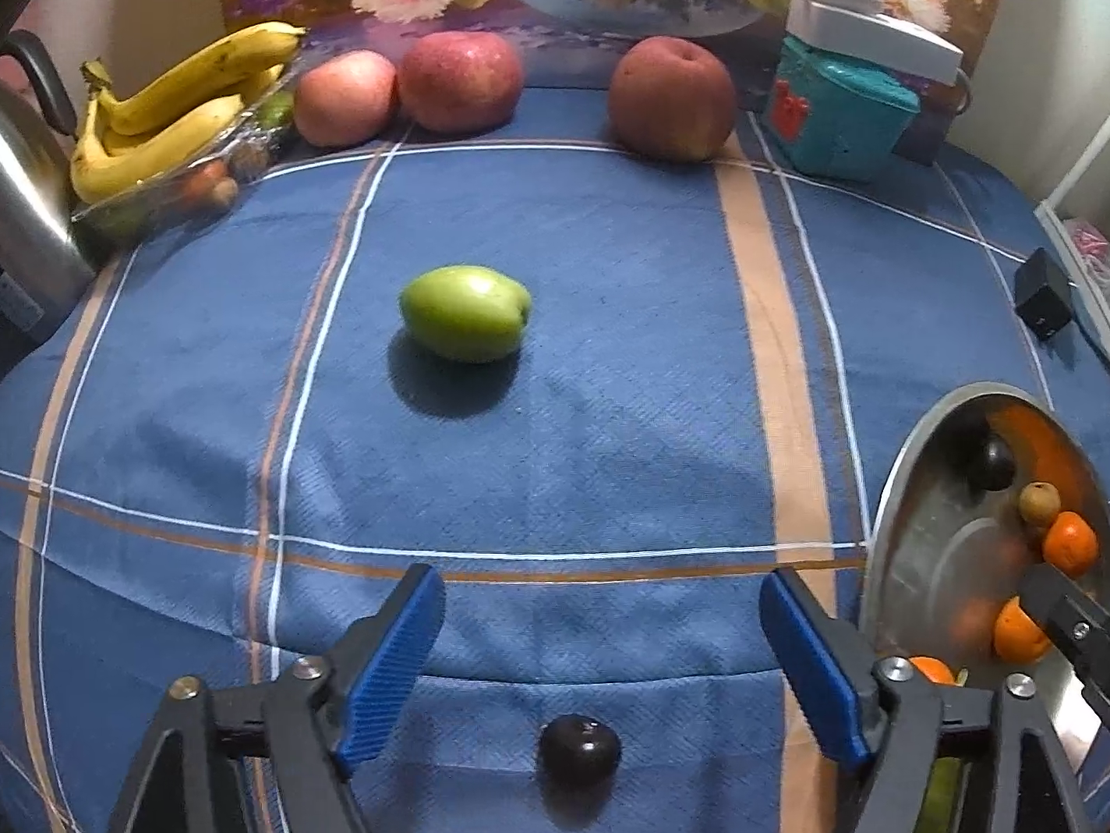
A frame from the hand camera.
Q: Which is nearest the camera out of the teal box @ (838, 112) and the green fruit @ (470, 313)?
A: green fruit
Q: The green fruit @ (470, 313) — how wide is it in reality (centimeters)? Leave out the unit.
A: 3.5
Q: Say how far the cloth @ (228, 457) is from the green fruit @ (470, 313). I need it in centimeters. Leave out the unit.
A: 12.3
